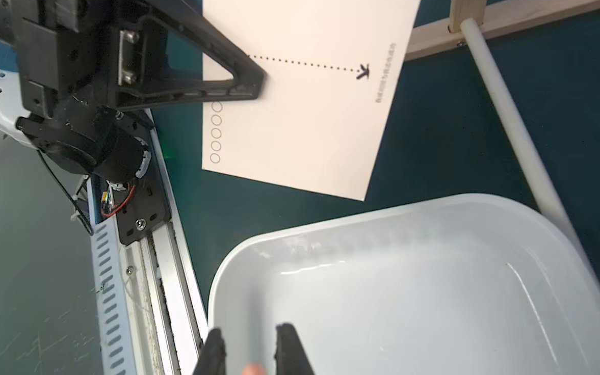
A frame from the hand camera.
- Pixel (x=445, y=31) farther than pixel (x=292, y=170) by?
- Looks like 173 mm.
- Pixel (x=44, y=300) farther than pixel (x=568, y=8) by?
- Looks like 55 mm.
- Pixel (x=474, y=216) farther than pixel (x=312, y=187) by?
- Looks like 68 mm.
- Give me the range from the camera to pixel (x=509, y=293).
- I'd say 295 mm.
- Roughly how far is pixel (x=568, y=8) from pixel (x=445, y=31) in the actual scene?
- Estimated: 100 mm.
